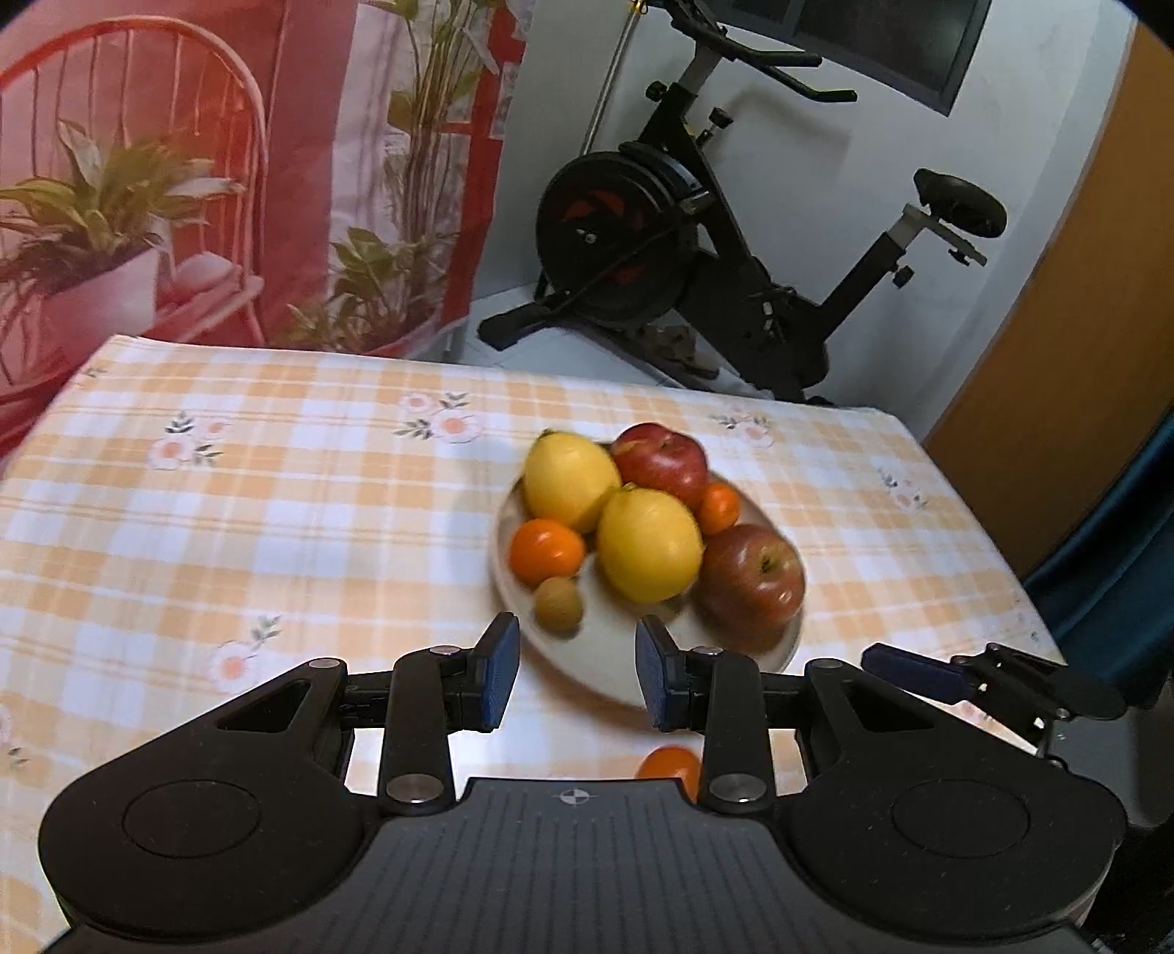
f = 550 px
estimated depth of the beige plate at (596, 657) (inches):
11
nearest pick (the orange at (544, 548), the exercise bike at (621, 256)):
orange
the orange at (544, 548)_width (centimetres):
4
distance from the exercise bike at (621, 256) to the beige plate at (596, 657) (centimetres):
119
